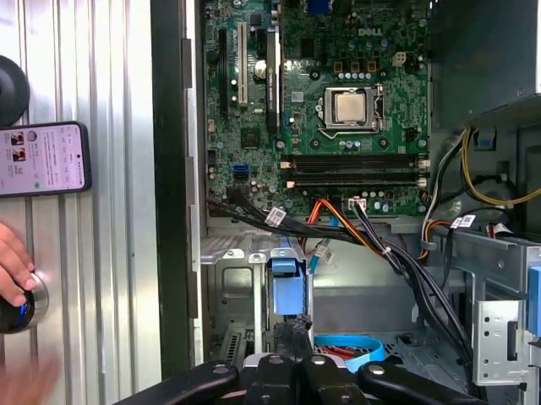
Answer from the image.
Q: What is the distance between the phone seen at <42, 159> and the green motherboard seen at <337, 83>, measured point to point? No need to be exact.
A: 13 inches
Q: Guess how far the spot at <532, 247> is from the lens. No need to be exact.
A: 9 inches
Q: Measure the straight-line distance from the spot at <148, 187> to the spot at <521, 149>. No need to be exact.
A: 17 inches
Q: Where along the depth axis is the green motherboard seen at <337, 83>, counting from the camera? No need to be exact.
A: 14 inches
